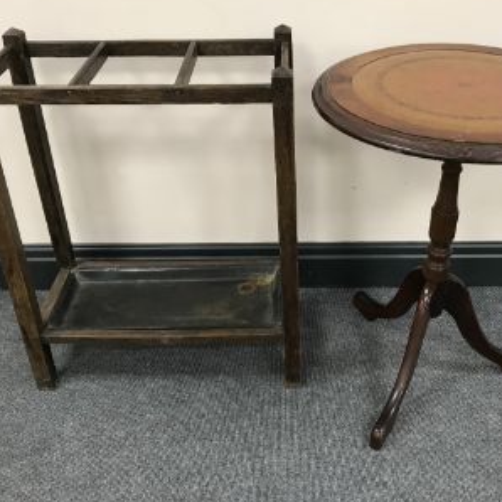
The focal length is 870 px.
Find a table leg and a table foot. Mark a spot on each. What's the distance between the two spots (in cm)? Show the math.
Table leg: pixel (433, 304), depth ≈ 141.2 cm
Table foot: pixel (403, 369), depth ≈ 137.8 cm
Gap across the image ≈ 11.4 cm
Depth gap = 141.2 - 137.8 = 3.4 cm
Distance = √(gap across the image² + depth gap²) = √(11.4² + 3.4²) = 11.9 cm
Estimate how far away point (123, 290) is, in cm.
155.2
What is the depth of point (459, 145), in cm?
108.3
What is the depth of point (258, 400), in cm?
143.8
